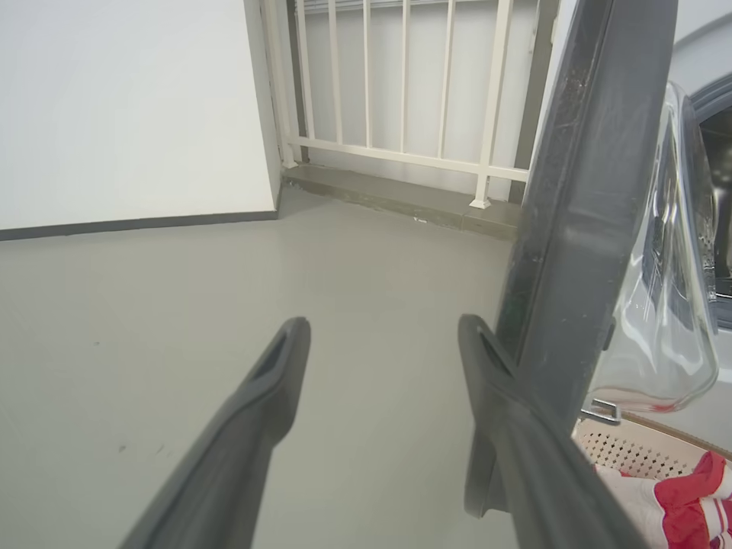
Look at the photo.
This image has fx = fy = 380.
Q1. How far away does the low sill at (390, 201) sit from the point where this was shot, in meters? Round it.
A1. About 1.57 m.

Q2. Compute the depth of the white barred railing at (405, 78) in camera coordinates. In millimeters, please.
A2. About 1381 mm.

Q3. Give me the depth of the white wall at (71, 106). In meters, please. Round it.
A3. About 1.38 m.

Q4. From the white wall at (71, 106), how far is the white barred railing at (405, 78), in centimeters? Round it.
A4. About 125 cm.

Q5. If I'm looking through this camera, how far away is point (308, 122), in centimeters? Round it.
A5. About 178 cm.

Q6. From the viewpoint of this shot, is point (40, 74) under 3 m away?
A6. Yes.

